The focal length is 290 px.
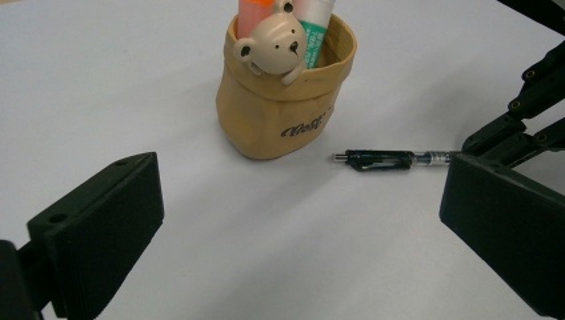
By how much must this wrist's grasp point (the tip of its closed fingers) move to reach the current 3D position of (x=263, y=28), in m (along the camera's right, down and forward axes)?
(-0.018, -0.067, 0.016)

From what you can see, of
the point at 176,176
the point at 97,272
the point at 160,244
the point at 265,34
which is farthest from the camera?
the point at 176,176

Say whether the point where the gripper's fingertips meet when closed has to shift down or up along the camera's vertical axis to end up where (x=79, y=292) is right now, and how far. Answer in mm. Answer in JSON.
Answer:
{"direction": "down", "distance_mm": 20}

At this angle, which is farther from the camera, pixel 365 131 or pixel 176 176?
pixel 365 131

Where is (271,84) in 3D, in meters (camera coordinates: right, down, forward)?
(-0.006, -0.039, 0.151)

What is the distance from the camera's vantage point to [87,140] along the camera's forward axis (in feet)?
0.653

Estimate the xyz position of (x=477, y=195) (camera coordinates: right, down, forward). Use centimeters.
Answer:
(5.3, 1.0, 7.8)

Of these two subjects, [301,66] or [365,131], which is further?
[365,131]

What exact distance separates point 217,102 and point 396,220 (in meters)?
0.148

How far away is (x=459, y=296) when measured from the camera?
0.174 m

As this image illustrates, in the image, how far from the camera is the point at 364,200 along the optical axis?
0.202m

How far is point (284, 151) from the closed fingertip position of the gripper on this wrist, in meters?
0.090

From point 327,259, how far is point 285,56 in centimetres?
11.9

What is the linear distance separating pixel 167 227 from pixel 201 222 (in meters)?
0.020

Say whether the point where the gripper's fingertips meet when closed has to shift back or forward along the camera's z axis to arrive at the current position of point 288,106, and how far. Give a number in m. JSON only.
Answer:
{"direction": "forward", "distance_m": 0.051}

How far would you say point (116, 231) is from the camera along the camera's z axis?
0.226 feet

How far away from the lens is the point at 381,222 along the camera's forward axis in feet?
0.638

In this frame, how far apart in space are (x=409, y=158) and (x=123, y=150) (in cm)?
20.7

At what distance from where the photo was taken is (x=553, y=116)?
282mm

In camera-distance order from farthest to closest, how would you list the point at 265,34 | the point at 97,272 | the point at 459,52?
1. the point at 459,52
2. the point at 265,34
3. the point at 97,272

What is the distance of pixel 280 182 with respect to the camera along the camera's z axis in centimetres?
20.1

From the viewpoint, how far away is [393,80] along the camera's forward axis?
0.917 feet

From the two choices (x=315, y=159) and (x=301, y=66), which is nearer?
(x=301, y=66)

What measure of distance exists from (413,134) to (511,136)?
6.6 centimetres

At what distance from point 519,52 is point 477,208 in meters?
0.375

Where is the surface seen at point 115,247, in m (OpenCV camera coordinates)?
(-0.040, 0.021, 0.069)

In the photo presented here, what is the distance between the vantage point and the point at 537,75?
0.201m
